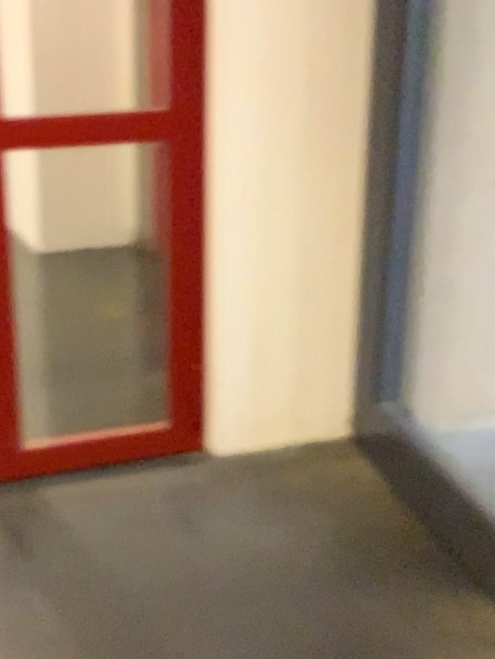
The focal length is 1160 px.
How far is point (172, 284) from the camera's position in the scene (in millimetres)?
3538

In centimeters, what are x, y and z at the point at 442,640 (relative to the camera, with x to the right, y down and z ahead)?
(45, 73, 273)

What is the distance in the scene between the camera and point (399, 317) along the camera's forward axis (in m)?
3.63

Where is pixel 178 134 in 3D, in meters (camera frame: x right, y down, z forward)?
(-0.20, -0.57, 3.41)

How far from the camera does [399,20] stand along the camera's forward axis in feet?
11.0

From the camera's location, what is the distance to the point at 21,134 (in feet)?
10.5

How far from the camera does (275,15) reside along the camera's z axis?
131 inches

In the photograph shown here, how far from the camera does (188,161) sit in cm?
341

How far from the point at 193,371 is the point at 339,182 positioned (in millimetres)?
730

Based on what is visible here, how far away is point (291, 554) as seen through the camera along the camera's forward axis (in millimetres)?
3105

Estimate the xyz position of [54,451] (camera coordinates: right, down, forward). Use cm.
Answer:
(-59, 38, 354)

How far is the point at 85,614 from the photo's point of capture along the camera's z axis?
2.80 meters

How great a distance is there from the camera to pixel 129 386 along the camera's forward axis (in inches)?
170
